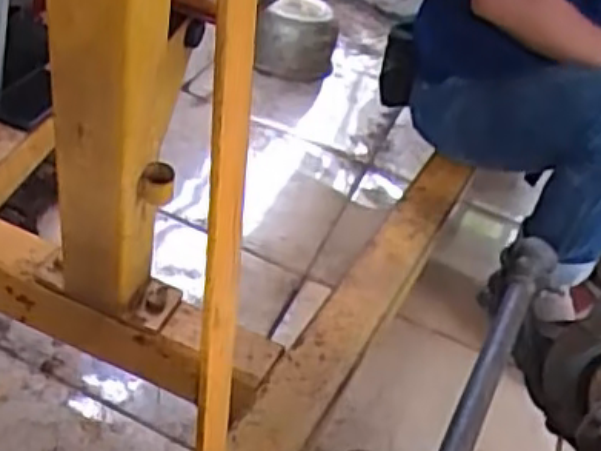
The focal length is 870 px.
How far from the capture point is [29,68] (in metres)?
1.211

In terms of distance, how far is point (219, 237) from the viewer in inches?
17.68

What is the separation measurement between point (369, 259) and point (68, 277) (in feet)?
1.251

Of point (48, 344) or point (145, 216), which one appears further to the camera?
point (48, 344)

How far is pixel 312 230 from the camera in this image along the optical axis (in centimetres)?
132.1

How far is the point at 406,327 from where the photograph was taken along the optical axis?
124.8cm

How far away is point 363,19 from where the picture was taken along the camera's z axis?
180.3 centimetres

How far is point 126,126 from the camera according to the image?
659 millimetres

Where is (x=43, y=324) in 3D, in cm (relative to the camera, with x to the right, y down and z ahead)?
(-27.4, 10.5, 90.3)

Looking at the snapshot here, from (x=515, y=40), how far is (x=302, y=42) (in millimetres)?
541

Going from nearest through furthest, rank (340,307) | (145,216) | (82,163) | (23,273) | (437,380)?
(82,163) → (145,216) → (23,273) → (340,307) → (437,380)

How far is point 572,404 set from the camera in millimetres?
829

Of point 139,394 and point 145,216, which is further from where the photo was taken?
point 139,394

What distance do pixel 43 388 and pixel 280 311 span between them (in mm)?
366

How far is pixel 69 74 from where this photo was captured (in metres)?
0.631

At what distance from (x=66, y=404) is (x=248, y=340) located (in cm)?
23.1

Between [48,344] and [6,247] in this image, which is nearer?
[6,247]

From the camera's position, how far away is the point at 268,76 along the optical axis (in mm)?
1558

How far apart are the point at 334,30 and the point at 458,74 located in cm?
41.4

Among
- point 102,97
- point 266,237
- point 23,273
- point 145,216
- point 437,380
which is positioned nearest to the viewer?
point 102,97

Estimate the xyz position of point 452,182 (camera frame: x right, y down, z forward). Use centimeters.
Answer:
(20.9, -6.0, 124.2)

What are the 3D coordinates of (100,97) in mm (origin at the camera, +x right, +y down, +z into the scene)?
(-148, -95, 634)

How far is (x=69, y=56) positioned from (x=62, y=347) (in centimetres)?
47.1
